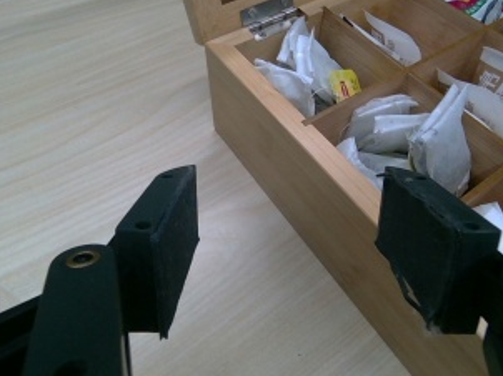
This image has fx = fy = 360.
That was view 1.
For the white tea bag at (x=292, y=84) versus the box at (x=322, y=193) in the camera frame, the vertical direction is up.
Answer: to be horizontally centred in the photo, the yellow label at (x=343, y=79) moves left.
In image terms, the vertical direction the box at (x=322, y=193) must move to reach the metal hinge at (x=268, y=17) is up.
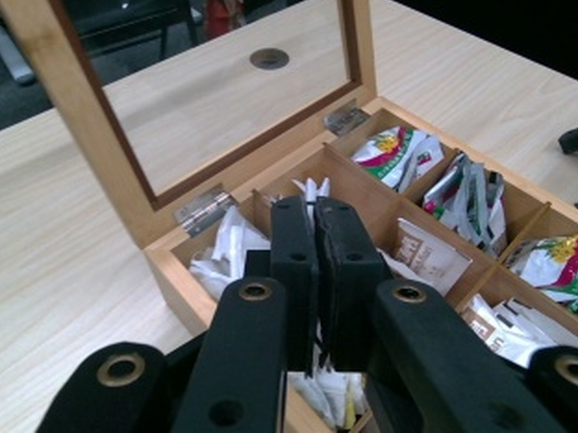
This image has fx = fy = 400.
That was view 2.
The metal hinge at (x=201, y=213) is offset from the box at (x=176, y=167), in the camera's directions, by 1 centimeter right, 3 centimeters down and 1 centimeter forward.
